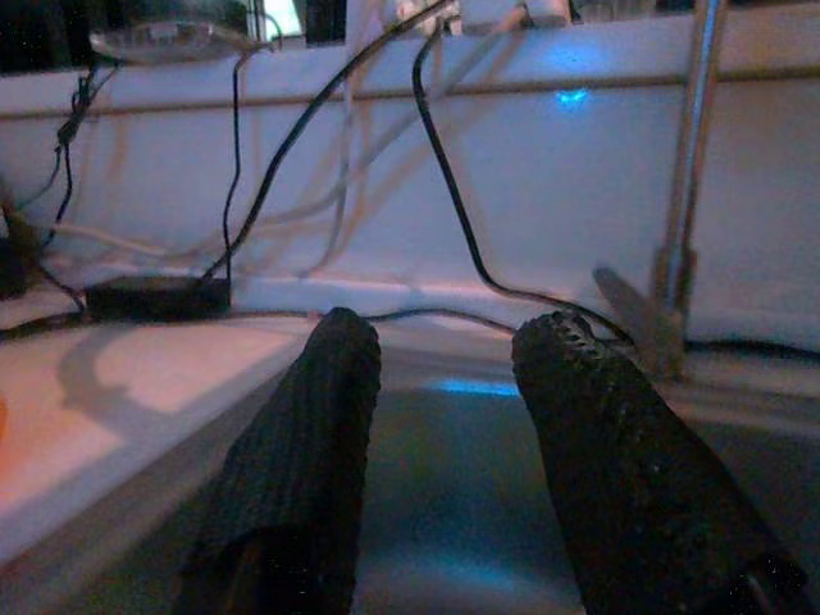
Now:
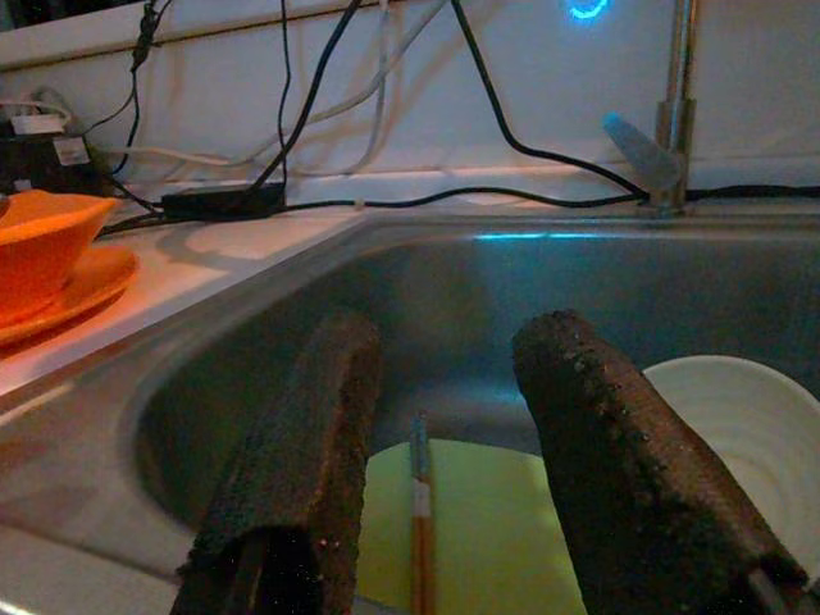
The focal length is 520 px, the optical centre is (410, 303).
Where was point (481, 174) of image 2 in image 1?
[450, 295]
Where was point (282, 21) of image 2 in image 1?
[234, 110]
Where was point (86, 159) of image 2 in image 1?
[6, 234]
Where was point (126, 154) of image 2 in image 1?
[53, 230]
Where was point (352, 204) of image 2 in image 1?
[304, 315]
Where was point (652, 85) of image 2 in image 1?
[647, 222]
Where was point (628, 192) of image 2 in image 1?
[617, 338]
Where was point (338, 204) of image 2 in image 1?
[288, 315]
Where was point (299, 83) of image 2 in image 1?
[251, 178]
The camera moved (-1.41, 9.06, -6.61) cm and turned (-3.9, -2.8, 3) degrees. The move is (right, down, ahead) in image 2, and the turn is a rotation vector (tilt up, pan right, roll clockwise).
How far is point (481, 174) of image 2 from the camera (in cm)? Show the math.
In image 1: (450, 295)
Lens distortion: small
Without the rotation = (450, 295) rotated by (3.9, 2.8, -3) degrees = (474, 257)
Parallax in y = 257 - 174 = 83 px
Pixels from centre = 257 - 303 = -46 px
Depth = (focal length * move down - pixels from centre * move ahead) / parallax = (520 * 9.06 - (-46) * (-6.61)) / 83 = (4711.2 - 304.06) / 83 = 4407.14 / 83 = 53.1 cm
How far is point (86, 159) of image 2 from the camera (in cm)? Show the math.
In image 1: (6, 234)
Lens distortion: small
Without the rotation = (6, 234) rotated by (3.9, 2.8, -3) degrees = (38, 221)
Parallax in y = 221 - 159 = 62 px
Pixels from centre = 221 - 303 = -82 px
Depth = (focal length * move down - pixels from centre * move ahead) / parallax = (520 * 9.06 - (-82) * (-6.61)) / 62 = (4711.2 - 542.02) / 62 = 4169.18 / 62 = 67.2 cm
